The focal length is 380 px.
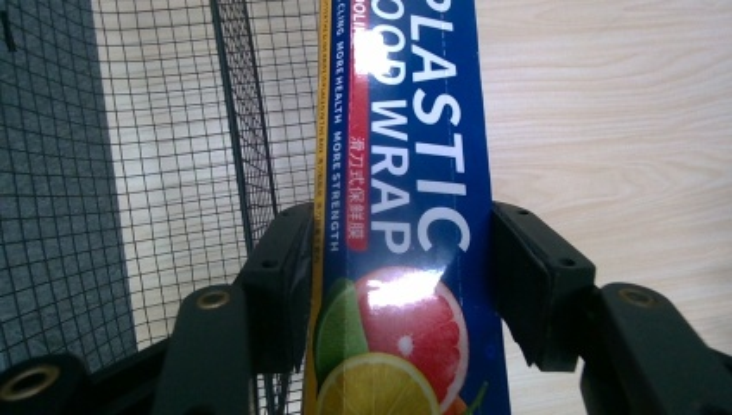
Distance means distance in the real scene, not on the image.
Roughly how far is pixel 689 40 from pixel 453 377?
0.502 m

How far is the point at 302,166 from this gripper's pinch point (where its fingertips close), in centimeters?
24.7

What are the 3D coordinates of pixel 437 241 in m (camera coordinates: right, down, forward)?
(0.017, 0.008, 0.091)

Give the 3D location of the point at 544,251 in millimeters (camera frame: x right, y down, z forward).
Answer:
(37, 9, 77)

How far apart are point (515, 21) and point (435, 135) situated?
1.130 feet

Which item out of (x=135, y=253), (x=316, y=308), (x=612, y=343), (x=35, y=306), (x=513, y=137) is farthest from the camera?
(x=35, y=306)

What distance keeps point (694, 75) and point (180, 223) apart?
1.794 ft

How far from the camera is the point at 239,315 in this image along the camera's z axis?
64mm

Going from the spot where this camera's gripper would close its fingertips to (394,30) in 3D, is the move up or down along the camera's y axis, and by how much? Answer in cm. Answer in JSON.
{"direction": "up", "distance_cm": 5.9}

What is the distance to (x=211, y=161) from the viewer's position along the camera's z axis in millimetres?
339

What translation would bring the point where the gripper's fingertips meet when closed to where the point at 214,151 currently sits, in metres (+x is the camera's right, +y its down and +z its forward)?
(-0.147, -0.059, 0.226)

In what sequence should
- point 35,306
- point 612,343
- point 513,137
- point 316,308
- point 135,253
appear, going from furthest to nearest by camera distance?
point 35,306 > point 513,137 > point 135,253 > point 316,308 > point 612,343

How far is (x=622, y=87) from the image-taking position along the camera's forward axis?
15.29 inches

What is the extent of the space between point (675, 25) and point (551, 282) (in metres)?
0.482

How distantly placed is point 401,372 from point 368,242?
0.029 meters

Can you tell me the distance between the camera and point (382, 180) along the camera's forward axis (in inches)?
3.57

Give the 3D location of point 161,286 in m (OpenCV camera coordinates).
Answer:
(-0.185, 0.071, 0.336)

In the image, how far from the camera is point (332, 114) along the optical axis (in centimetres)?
9.6

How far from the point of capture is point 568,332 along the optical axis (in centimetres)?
7.5

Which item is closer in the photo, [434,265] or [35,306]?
[434,265]

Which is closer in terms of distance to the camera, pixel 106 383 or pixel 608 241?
pixel 106 383

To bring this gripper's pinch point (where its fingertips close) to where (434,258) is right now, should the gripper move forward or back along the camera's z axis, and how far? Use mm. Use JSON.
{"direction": "back", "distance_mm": 24}

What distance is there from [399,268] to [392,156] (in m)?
0.028

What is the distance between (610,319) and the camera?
64 millimetres

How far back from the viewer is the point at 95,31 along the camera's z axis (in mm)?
322

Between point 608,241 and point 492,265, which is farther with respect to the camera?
point 608,241

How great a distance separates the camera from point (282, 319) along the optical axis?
74mm
